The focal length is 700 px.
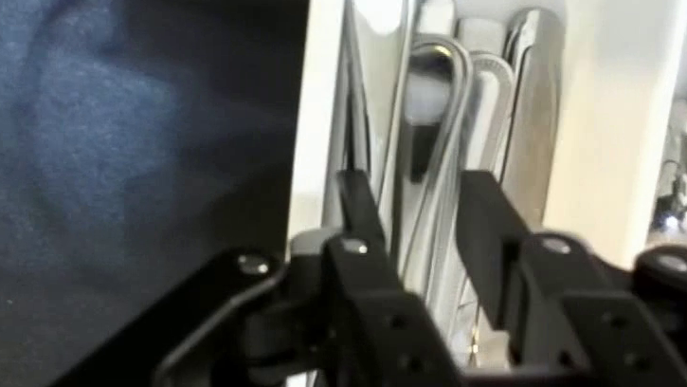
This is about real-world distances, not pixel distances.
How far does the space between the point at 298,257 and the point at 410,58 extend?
9.2 cm

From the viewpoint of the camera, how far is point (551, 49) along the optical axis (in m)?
0.220

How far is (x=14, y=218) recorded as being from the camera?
208 mm

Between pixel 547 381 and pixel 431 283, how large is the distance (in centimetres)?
12.6

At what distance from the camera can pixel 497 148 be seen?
0.722ft

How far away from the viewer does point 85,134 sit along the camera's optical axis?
0.206 meters

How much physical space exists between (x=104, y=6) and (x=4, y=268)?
87 millimetres

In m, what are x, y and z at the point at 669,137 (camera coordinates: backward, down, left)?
(-0.234, -0.019, -0.106)

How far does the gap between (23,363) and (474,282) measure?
14.6 centimetres

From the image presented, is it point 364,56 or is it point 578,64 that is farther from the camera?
point 578,64

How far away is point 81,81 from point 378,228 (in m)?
0.113

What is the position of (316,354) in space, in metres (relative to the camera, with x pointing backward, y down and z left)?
(-0.123, 0.028, 0.005)

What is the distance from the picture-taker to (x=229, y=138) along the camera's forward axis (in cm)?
21.6

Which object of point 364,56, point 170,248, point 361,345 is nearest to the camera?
point 361,345

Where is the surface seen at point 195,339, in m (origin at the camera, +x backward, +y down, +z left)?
(-0.101, 0.021, 0.021)

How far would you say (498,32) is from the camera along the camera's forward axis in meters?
0.210

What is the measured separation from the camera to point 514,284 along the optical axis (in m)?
0.141

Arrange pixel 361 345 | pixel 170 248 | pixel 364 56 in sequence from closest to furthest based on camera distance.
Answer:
1. pixel 361 345
2. pixel 364 56
3. pixel 170 248

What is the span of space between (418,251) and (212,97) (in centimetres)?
8.0

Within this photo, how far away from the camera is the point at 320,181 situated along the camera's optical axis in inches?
6.60

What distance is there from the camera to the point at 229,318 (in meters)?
0.108

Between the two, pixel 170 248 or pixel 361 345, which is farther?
pixel 170 248
